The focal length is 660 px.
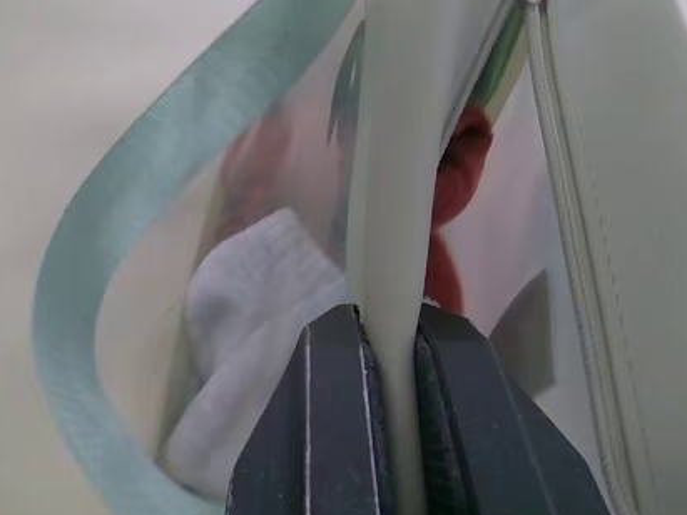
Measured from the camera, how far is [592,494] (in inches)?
2.38

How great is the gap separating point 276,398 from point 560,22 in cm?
8.3

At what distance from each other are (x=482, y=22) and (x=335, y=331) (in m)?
0.059

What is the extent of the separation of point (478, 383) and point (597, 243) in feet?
0.142

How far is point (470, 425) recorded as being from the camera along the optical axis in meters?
0.064

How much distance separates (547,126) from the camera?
0.108 meters

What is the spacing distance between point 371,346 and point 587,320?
0.123 ft

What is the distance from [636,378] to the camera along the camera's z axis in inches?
3.60

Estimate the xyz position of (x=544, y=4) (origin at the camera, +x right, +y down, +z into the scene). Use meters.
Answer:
(0.033, -0.042, 0.114)

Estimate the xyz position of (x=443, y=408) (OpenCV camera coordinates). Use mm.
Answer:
(10, 15, 66)

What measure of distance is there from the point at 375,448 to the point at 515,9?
8.2 centimetres

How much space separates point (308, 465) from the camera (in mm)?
60

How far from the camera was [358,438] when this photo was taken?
2.47 inches

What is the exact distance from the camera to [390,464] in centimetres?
6.7

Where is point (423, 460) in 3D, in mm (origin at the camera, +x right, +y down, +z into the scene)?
(8, 21, 66)

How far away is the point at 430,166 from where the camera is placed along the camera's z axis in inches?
3.54

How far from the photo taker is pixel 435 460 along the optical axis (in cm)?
6.4
